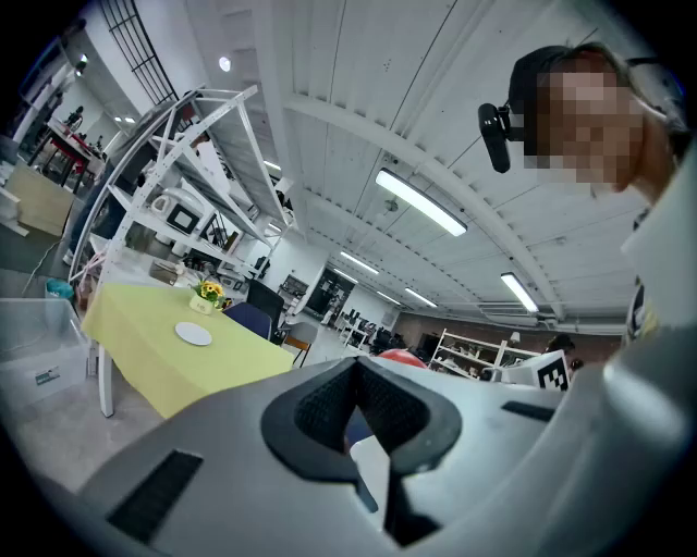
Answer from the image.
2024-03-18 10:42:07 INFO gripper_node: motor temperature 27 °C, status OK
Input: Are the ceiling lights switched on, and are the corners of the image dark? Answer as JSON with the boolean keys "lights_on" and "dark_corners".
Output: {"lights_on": true, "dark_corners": true}
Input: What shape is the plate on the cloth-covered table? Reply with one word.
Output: Round
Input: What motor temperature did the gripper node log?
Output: 27 °C
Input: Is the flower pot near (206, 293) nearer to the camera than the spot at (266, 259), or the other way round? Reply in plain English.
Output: The flower pot near (206, 293), I think.
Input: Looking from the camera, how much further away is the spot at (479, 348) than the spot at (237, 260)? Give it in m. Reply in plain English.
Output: The spot at (479, 348) is farther by 1.57 meters.
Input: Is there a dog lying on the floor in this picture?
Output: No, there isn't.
